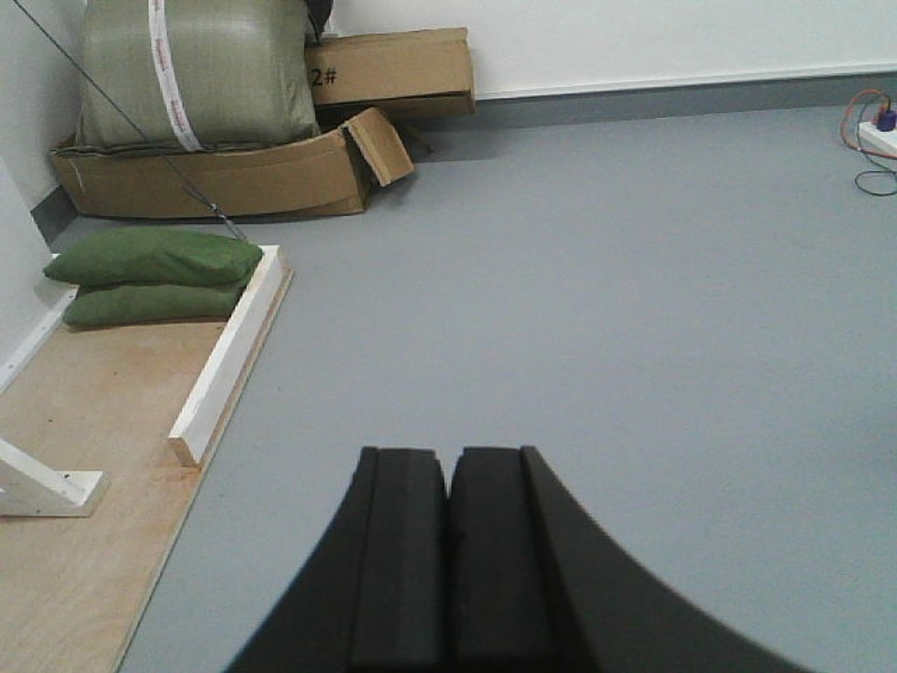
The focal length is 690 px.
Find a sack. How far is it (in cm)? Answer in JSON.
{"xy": [238, 49], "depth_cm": 185.0}
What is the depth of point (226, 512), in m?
1.26
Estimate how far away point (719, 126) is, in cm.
232.7
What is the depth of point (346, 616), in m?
0.09
